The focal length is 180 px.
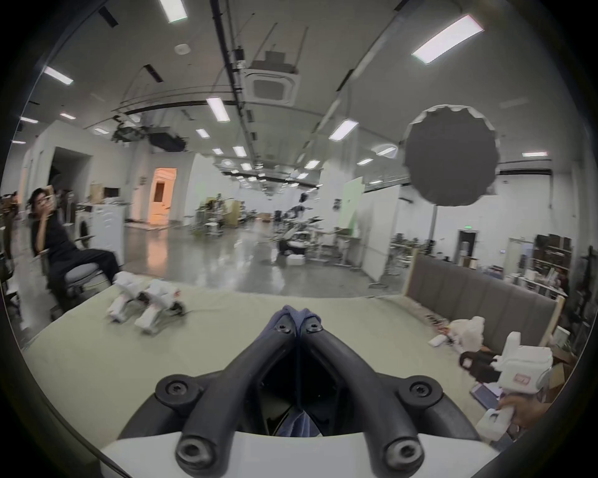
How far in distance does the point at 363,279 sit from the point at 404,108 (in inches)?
183.16

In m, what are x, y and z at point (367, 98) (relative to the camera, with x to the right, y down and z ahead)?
(1.798, -3.762, 3.482)

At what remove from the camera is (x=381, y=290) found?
8.864ft

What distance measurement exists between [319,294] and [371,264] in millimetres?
1485

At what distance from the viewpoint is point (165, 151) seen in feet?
17.100

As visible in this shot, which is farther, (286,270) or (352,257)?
(352,257)

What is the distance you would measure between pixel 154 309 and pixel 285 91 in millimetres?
3609

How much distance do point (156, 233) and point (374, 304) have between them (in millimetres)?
5734

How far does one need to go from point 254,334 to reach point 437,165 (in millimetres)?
1538

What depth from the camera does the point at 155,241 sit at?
3.432 metres

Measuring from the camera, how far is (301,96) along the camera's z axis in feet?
13.906

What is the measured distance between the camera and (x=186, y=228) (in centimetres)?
548.0

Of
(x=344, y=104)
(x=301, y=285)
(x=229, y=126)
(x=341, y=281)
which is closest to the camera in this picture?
(x=301, y=285)

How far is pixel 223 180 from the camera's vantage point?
6683 mm

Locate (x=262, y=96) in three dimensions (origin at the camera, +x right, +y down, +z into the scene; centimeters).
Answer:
(-73.1, -281.2, 266.2)

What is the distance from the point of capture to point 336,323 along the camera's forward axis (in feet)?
2.649

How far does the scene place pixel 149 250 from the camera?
9.176 ft

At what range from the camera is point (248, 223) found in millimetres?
6903

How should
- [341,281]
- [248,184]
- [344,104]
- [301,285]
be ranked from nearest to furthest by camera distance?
[301,285]
[341,281]
[344,104]
[248,184]

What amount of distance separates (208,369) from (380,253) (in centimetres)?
309.0

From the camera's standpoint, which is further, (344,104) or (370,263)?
(344,104)

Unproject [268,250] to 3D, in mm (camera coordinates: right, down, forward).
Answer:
(-807, 290, 4479)

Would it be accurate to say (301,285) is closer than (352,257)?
Yes
